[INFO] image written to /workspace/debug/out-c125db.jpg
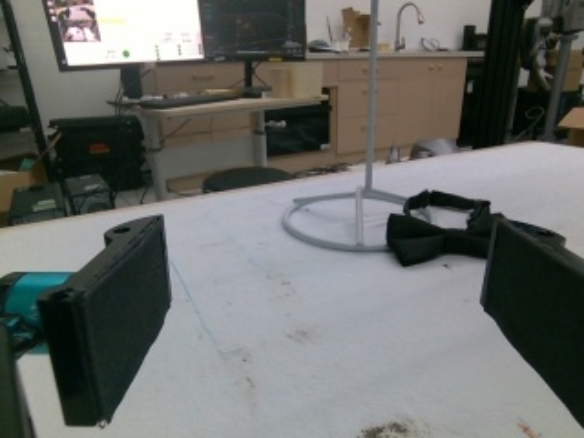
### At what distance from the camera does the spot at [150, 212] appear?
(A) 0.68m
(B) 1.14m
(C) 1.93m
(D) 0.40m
D

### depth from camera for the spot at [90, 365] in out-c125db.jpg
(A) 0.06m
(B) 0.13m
A

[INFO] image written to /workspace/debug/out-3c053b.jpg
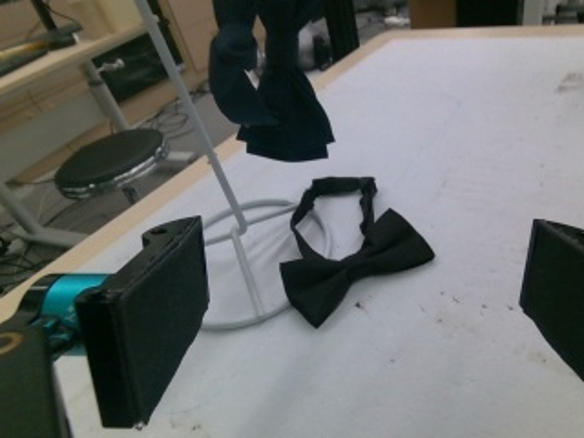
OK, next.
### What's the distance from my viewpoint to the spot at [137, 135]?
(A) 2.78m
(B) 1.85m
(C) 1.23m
C

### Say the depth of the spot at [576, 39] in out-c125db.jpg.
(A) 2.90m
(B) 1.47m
A

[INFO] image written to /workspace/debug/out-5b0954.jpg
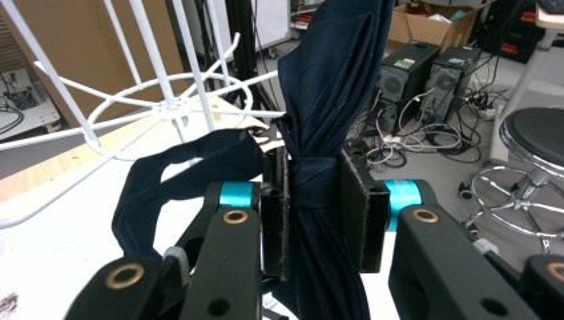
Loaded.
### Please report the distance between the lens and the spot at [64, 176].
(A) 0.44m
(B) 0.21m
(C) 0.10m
A

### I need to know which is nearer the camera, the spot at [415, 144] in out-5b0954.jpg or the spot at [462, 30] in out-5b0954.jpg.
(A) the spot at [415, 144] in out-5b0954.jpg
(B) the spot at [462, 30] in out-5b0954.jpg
A

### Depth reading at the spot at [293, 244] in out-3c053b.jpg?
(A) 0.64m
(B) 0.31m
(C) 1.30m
B

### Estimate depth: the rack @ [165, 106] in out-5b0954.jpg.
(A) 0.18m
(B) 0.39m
A

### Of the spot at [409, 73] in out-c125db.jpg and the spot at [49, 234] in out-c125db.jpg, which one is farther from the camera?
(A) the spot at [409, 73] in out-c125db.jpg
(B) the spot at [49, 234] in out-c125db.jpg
A

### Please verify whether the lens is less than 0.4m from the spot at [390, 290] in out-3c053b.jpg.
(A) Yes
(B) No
A

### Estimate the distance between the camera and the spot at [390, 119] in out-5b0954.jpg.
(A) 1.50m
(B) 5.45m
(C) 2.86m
A

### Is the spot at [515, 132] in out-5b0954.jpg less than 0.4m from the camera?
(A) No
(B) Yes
A

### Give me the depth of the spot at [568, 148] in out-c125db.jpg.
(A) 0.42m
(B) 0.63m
B

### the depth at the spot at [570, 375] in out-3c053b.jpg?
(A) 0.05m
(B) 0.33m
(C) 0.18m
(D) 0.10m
C

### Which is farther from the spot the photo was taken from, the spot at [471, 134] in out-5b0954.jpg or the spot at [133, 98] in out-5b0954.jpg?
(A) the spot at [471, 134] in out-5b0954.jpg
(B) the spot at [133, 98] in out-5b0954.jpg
B

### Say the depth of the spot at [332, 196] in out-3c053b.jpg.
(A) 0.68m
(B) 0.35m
B

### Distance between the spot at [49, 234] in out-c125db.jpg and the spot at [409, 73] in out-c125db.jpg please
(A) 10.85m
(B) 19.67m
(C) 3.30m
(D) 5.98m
C

